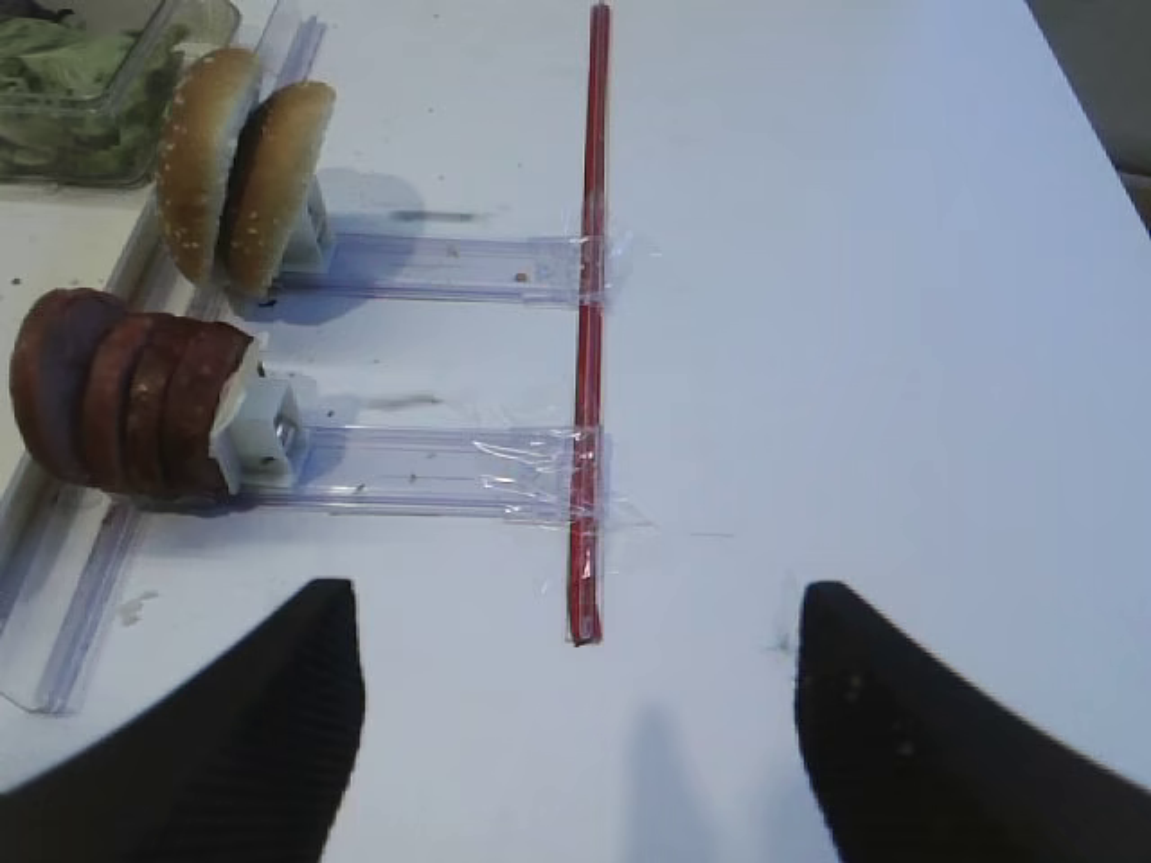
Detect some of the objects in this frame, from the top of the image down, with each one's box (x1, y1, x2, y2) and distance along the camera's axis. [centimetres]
- clear plastic container: [0, 0, 241, 187], 40.4 cm
- red strip: [568, 2, 611, 645], 30.0 cm
- brown burger patty: [9, 288, 128, 484], 27.7 cm
- brown burger patty: [124, 313, 203, 494], 28.7 cm
- brown burger patty: [83, 315, 156, 491], 28.1 cm
- brown burger patty: [162, 324, 252, 494], 28.6 cm

